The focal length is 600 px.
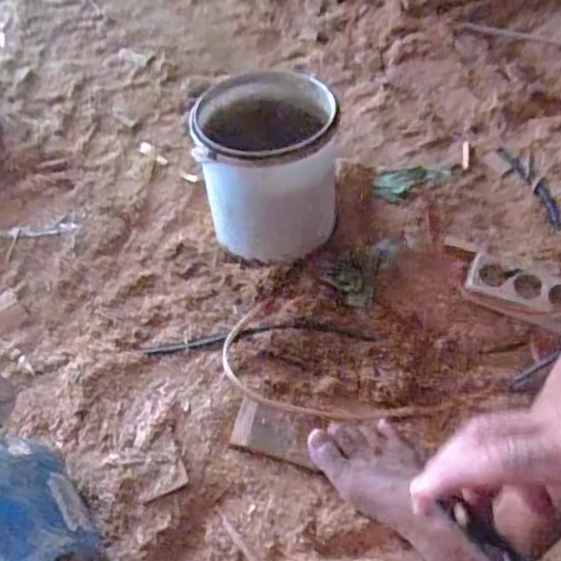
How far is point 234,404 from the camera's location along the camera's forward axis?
69.1 centimetres

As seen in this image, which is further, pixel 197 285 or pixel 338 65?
pixel 338 65

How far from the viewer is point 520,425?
0.292 m

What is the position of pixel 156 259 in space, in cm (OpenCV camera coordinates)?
(-16.5, -2.8, 80.1)

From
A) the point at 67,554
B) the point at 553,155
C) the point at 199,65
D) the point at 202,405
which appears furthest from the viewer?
the point at 199,65

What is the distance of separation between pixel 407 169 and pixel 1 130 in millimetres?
611

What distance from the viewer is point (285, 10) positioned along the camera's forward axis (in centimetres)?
106.5

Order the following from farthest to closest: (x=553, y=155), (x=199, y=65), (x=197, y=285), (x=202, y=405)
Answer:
(x=199, y=65)
(x=553, y=155)
(x=197, y=285)
(x=202, y=405)

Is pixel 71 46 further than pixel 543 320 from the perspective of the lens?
Yes

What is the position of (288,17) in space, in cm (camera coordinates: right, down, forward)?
(1.4, -46.2, 106.2)

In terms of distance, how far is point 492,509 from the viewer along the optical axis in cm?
29.7

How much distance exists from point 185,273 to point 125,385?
0.172 metres

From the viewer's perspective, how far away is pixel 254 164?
66.9 cm

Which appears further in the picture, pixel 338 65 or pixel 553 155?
pixel 338 65

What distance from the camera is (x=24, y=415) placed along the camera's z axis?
677 mm

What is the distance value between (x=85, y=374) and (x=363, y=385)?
0.330 metres

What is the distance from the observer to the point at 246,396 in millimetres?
687

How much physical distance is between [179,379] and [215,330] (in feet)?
0.244

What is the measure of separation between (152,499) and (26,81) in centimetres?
68.3

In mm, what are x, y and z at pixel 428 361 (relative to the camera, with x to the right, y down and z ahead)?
(184, 101, 752)

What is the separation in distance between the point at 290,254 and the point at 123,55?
0.488 metres

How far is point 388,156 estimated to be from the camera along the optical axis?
93.8cm

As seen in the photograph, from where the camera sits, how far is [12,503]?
0.463 metres
